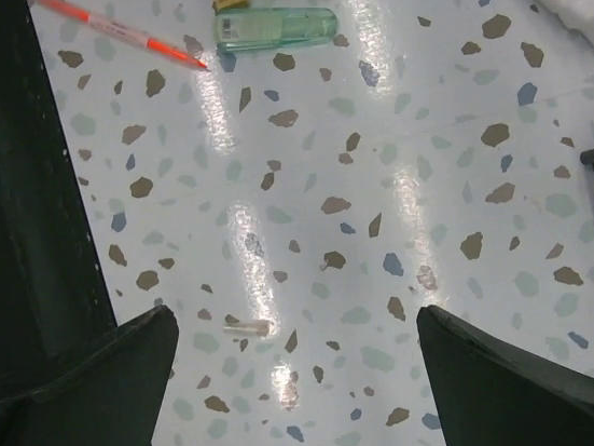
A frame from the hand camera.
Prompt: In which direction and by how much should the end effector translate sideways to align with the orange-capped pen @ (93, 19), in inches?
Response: Best guess: 6.0 in left.

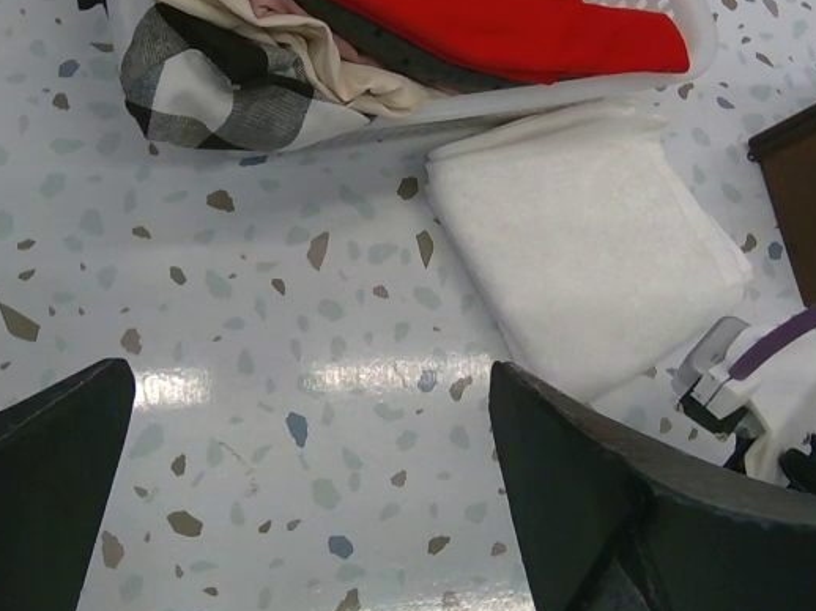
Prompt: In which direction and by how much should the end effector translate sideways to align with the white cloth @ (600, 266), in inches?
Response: Best guess: 7.1 in right.

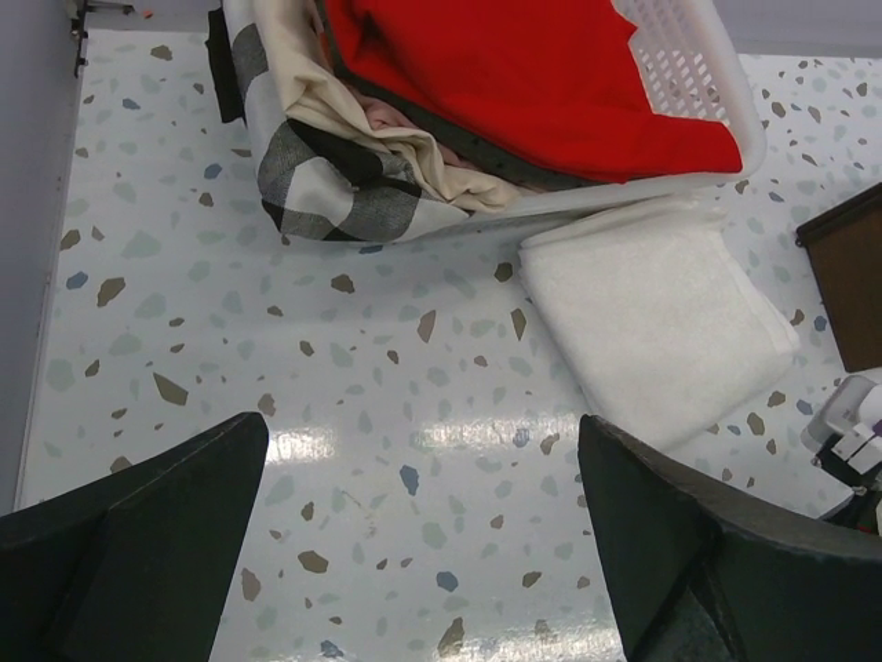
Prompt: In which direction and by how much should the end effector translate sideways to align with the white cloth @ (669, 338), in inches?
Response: Best guess: 7.0 in right.

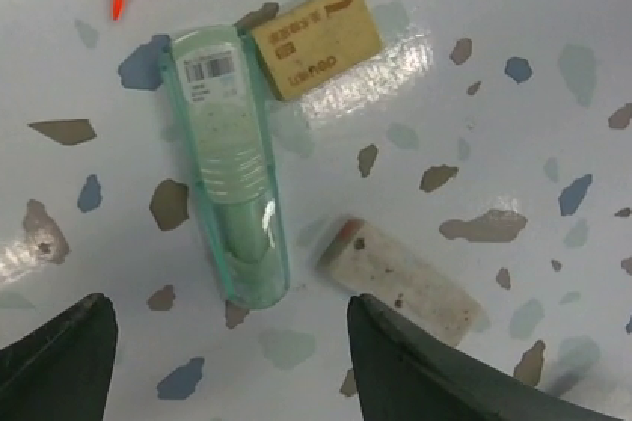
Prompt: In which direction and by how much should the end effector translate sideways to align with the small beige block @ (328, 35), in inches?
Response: Best guess: 1.1 in right.

